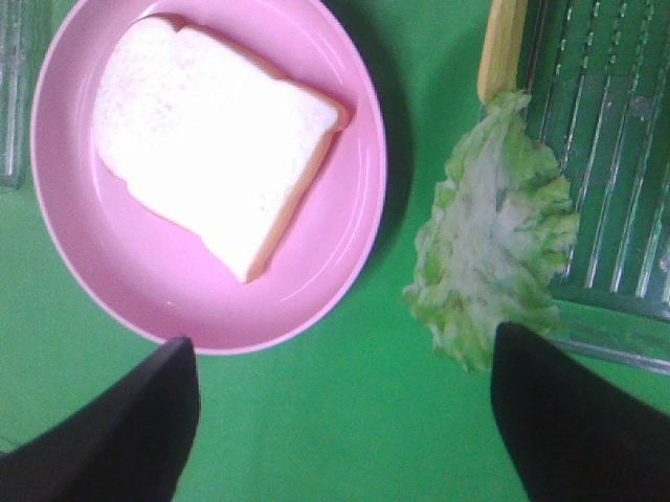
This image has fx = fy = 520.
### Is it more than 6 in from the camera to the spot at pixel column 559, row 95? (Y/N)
Y

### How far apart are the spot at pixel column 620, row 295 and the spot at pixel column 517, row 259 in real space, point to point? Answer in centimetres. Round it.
6 cm

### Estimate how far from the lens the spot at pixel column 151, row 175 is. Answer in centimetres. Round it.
30 cm

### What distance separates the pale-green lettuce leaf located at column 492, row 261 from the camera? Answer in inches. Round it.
9 in

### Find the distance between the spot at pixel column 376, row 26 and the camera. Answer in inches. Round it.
11 in

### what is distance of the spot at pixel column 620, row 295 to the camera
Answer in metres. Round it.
0.25 m

